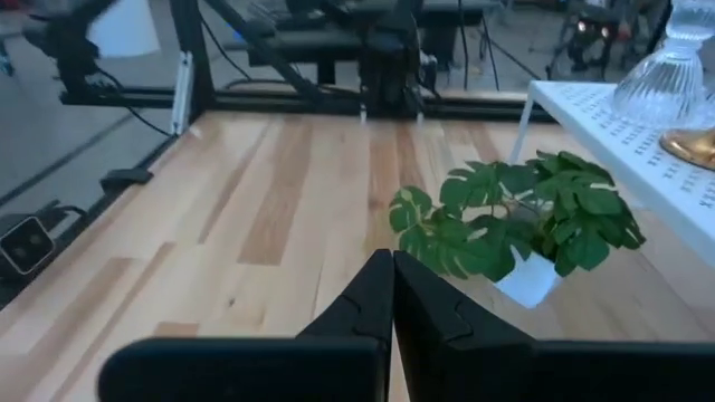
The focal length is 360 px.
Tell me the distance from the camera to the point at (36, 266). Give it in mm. 343
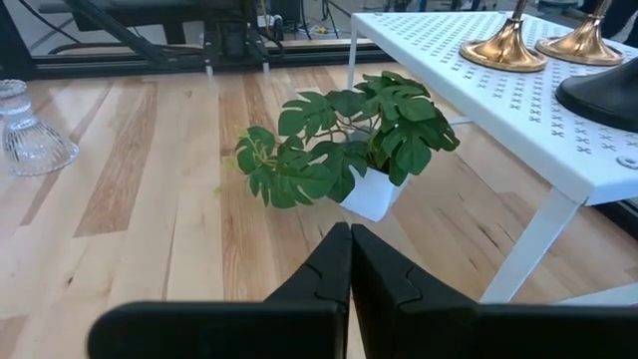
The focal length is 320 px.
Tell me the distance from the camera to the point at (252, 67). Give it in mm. 641
